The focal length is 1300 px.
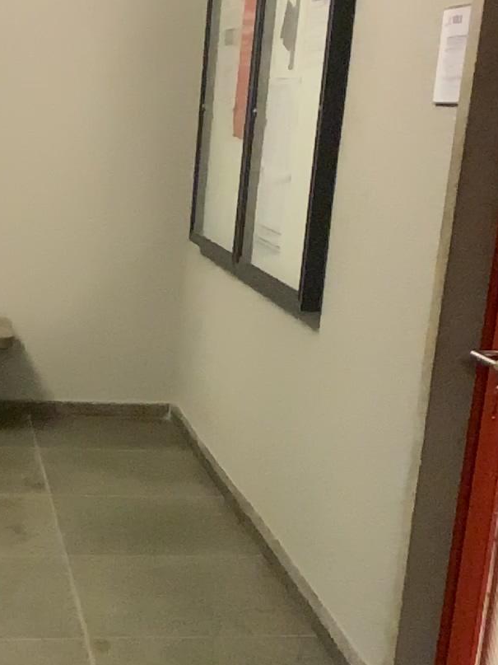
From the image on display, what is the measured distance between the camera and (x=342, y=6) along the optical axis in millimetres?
3930

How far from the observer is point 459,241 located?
2966 millimetres

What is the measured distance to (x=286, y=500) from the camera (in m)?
4.24

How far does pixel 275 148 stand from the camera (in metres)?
4.60

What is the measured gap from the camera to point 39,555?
13.7 feet

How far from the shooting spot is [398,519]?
3154mm
